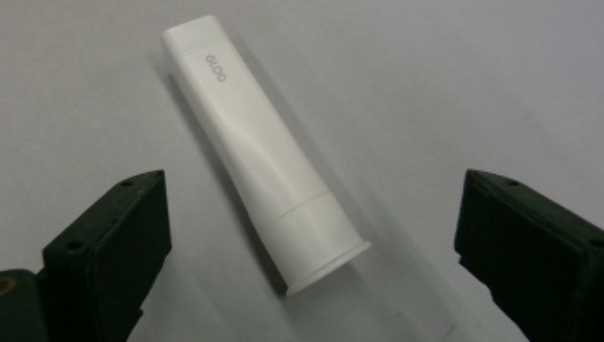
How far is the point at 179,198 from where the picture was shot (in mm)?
116

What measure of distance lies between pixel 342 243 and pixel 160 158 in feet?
0.210

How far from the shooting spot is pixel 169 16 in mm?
140

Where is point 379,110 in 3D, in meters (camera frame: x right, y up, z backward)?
(0.029, 0.023, -0.143)

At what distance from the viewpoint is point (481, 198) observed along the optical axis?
0.277ft

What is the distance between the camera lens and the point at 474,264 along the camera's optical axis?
0.089 meters

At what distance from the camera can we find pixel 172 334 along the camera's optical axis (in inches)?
4.04

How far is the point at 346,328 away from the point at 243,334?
0.030 m

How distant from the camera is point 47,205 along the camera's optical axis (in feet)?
0.354

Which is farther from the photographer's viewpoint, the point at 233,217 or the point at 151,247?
the point at 233,217

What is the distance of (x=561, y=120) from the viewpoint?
0.157 m

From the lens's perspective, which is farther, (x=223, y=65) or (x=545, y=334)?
(x=223, y=65)

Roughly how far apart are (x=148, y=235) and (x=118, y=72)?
77 mm

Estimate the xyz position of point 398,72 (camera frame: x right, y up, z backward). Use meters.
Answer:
(0.038, 0.039, -0.151)

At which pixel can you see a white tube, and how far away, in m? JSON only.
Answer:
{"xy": [261, 160], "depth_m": 0.106}

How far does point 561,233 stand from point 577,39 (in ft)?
0.502

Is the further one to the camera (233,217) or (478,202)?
(233,217)

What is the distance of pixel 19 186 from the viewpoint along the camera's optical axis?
108mm
